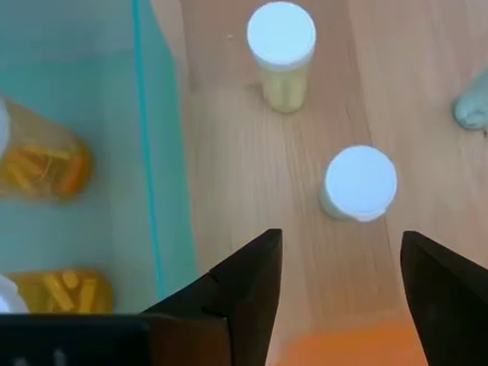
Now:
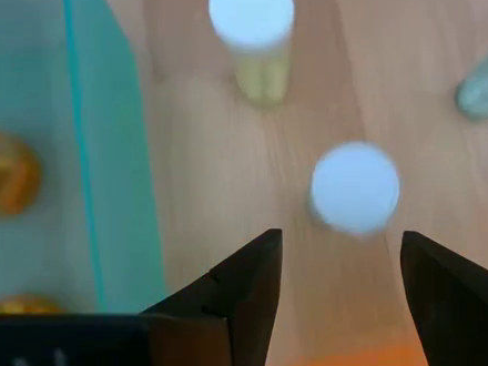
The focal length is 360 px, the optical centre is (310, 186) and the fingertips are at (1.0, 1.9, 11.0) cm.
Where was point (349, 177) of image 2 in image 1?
[356, 174]
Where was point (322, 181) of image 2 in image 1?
[333, 178]
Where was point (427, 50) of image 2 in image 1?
[428, 67]
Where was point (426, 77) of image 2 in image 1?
[427, 90]
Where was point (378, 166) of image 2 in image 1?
[382, 167]
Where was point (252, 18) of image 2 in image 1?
[281, 42]
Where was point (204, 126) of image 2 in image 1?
[232, 129]
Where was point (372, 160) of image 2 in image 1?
[376, 161]
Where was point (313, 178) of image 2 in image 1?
[325, 175]
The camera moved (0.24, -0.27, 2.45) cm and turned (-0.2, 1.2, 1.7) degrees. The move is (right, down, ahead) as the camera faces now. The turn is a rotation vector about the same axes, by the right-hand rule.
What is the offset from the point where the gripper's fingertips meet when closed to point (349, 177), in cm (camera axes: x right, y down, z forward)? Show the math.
Same point in image 1: (356, 174)
Lens distortion: small
Without the rotation = (356, 174) rotated by (0.2, -1.2, -1.7) degrees = (348, 172)
Disparity in y = 172 − 177 = -5 px, too small to triangulate
Depth by eye ≈ 10.3 cm
Right of the camera = (x − centre x) × depth / focal length = (349 − 310) × 10.3 / 360 = 1.1 cm
Down from the camera = (y − centre y) × depth / focal length = (177 − 186) × 10.3 / 360 = -0.3 cm
From the fingertips = (right, down, depth) − fingertips = (1.1, -0.3, 10.3) − (1.0, 1.9, 11.0) = (0.1, -2.2, -0.7) cm
Between the fingers? no
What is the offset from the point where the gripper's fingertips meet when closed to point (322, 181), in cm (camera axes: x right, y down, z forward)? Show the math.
Same point in image 1: (333, 178)
Lens distortion: small
Without the rotation = (333, 178) rotated by (0.2, -1.2, -1.7) degrees = (325, 176)
Disparity in y = 176 − 181 = -5 px, too small to triangulate
Depth by eye ≈ 10.2 cm
Right of the camera = (x − centre x) × depth / focal length = (322 − 310) × 10.2 / 360 = 0.3 cm
Down from the camera = (y − centre y) × depth / focal length = (181 − 186) × 10.2 / 360 = -0.1 cm
From the fingertips = (right, down, depth) − fingertips = (0.3, -0.1, 10.2) − (1.0, 1.9, 11.0) = (-0.7, -2.0, -0.8) cm
Between the fingers? no
